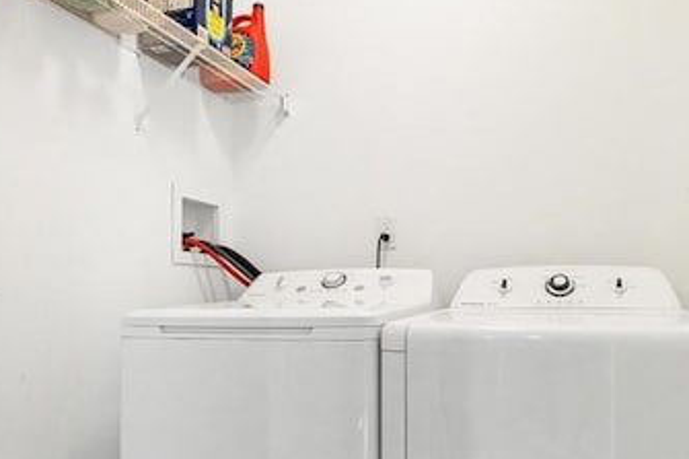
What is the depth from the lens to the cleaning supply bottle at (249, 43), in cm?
191.3
